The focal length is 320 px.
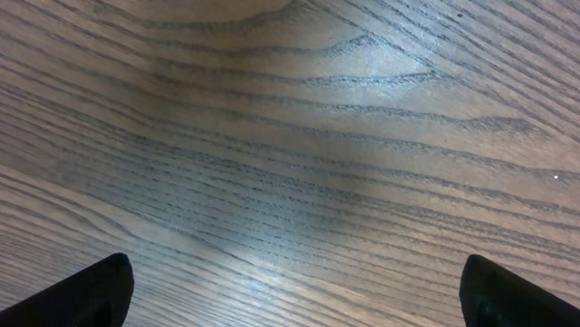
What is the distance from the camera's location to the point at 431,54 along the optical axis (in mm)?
131

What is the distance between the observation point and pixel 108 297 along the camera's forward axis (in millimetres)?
84

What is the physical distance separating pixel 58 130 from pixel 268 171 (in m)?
0.097

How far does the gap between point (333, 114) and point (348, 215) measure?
5.2 centimetres

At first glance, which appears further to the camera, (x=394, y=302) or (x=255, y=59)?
(x=394, y=302)

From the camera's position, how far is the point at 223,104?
13.8cm

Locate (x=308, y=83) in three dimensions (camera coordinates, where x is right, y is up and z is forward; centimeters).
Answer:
(0.8, 3.4, 13.5)

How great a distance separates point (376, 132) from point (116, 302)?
0.382ft

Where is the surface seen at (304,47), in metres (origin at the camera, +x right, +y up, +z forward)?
(0.006, 0.048, 0.130)

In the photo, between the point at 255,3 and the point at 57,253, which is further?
the point at 57,253

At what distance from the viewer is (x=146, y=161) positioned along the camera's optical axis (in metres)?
0.147

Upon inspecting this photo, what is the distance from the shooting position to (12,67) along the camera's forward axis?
0.132 meters

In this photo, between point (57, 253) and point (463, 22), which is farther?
point (57, 253)

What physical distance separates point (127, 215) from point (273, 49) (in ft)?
0.356

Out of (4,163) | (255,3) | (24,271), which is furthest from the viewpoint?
(24,271)

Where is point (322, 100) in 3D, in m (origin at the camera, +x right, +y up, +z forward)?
(0.014, 0.028, 0.137)

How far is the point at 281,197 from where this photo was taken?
0.507 ft

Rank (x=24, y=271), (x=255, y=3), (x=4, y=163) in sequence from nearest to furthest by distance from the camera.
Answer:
(x=255, y=3), (x=4, y=163), (x=24, y=271)

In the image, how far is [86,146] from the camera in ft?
0.475

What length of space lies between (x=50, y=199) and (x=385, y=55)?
17.2 centimetres

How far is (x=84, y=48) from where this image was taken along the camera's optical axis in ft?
0.425

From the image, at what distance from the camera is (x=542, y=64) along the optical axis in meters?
0.132

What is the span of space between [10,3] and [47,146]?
0.195 ft
